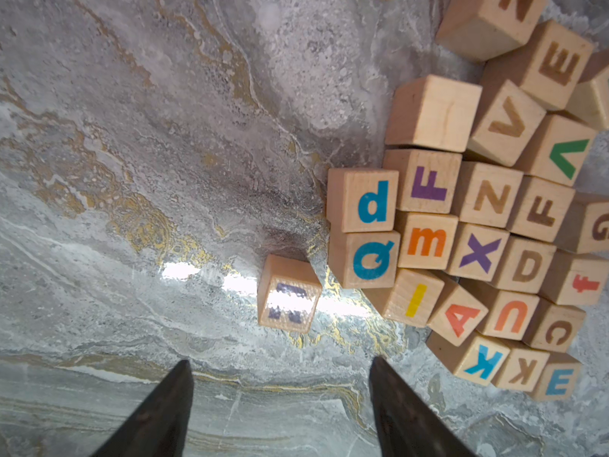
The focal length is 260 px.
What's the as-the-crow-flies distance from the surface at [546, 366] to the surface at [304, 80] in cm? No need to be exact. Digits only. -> 23
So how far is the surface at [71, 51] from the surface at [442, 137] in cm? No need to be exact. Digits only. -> 19
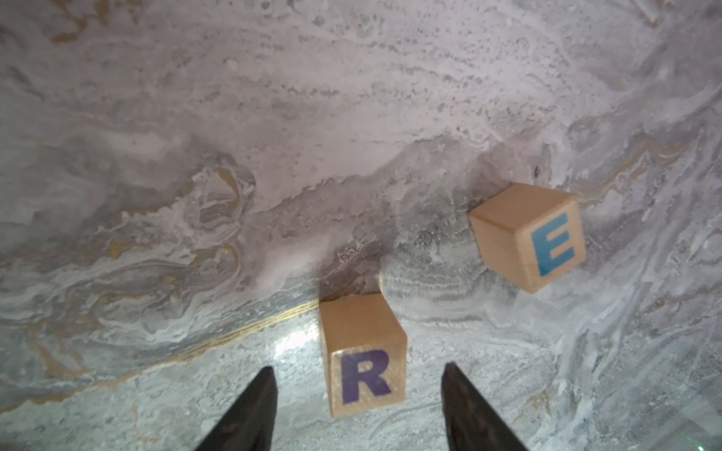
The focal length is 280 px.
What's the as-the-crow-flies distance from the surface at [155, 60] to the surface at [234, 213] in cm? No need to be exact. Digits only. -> 5
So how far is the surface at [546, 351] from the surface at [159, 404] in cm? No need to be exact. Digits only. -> 20
